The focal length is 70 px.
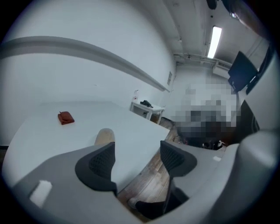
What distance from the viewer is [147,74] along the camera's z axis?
1351 millimetres

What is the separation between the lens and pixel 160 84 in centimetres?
199.1

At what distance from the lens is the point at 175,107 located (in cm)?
298.7

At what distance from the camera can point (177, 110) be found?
2942mm

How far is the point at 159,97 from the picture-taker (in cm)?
243.0

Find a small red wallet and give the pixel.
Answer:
(66, 117)

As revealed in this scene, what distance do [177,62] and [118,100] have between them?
3.369 m

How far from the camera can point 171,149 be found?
0.203 ft

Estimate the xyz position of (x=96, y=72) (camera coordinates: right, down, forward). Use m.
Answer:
(-0.587, -0.533, 0.726)

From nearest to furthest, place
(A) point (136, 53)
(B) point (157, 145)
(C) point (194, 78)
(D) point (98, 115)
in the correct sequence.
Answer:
(B) point (157, 145)
(D) point (98, 115)
(A) point (136, 53)
(C) point (194, 78)

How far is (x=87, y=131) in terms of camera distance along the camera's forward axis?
0.958ft

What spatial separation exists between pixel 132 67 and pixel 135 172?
1374 millimetres

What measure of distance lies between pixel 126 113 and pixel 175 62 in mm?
3329

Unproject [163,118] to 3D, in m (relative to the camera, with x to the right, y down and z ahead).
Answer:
(1.190, 0.349, 3.251)

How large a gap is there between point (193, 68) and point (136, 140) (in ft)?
12.602

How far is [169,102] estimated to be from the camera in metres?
3.150

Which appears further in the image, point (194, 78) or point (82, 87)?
point (194, 78)

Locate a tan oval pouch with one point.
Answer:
[105,136]

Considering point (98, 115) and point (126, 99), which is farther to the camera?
point (126, 99)
